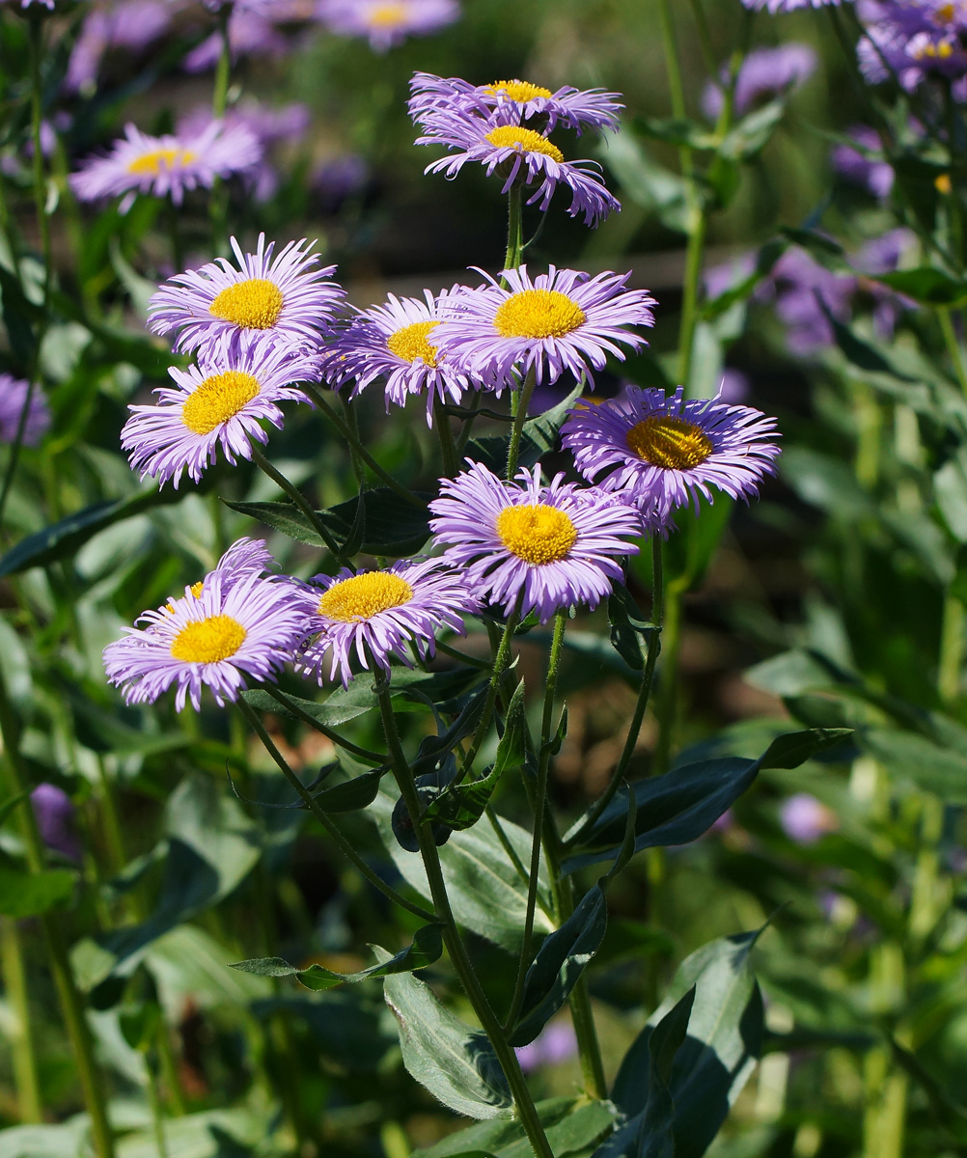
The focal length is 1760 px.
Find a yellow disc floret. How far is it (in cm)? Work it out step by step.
Location: (364, 596)
Endpoints: (318, 608), (410, 586)
Span in the image = sqrt((410 - 318)**2 + (608 - 586)**2) = 95 px
Physical span ~ 1.7 cm
Depth = focal length * physical span / span in the image = 1760 * 1.7 / 95 = 31.5 cm
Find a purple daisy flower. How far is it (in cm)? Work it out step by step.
Location: (672, 448)
Endpoints: (563, 439), (778, 453)
Span in the image = sqrt((778 - 563)**2 + (453 - 439)**2) = 215 px
Physical span ~ 3.9 cm
Depth = focal length * physical span / span in the image = 1760 * 3.9 / 215 = 31.9 cm
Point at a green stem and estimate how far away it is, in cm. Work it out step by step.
Location: (538, 813)
Endpoints: (508, 1032), (560, 612)
Span in the image = sqrt((560 - 508)**2 + (1032 - 612)**2) = 423 px
Physical span ~ 7.7 cm
Depth = focal length * physical span / span in the image = 1760 * 7.7 / 423 = 32.0 cm
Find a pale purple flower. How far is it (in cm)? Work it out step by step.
Location: (544, 325)
Endpoints: (435, 340), (650, 312)
Span in the image = sqrt((650 - 435)**2 + (340 - 312)**2) = 217 px
Physical span ~ 3.9 cm
Depth = focal length * physical span / span in the image = 1760 * 3.9 / 217 = 31.6 cm
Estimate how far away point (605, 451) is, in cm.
31.7
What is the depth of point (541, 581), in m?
0.297
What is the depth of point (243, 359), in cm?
31.5
